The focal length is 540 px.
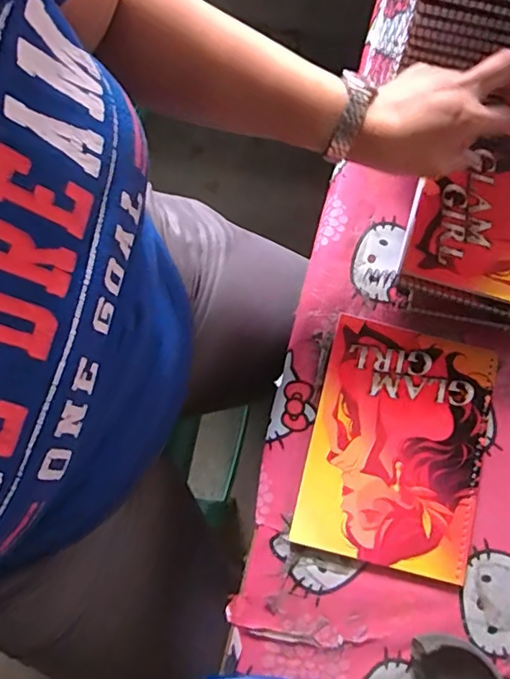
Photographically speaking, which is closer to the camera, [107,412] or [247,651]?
[107,412]

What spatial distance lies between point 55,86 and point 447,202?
33.1 cm

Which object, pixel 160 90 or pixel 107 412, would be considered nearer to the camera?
pixel 107 412

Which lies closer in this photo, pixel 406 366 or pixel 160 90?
pixel 160 90

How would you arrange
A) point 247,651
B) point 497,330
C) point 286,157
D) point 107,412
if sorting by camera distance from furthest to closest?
point 286,157 > point 497,330 > point 247,651 > point 107,412

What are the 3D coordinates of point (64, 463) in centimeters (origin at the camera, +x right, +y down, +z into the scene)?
(-9.5, 6.1, 27.8)

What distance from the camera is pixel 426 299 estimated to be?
481mm

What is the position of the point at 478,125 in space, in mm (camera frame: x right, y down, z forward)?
(165, -158, 383)

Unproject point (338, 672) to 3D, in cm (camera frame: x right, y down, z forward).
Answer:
(6.6, 26.1, 43.0)

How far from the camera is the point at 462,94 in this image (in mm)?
376

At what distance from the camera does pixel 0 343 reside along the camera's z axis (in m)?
0.24

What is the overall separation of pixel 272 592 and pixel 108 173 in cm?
34.4

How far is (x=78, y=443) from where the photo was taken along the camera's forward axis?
0.953 ft

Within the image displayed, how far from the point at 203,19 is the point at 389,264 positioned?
0.26 metres

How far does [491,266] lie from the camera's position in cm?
44.2

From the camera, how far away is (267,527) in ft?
1.48

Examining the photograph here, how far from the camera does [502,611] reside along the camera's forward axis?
0.43 m

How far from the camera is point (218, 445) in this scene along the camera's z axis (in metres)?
1.17

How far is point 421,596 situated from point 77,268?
0.37 m

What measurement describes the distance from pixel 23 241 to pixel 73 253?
0.078 ft

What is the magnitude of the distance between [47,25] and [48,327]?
13.5 cm

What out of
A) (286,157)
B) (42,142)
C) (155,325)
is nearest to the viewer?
(42,142)

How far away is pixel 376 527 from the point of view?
44.5 centimetres
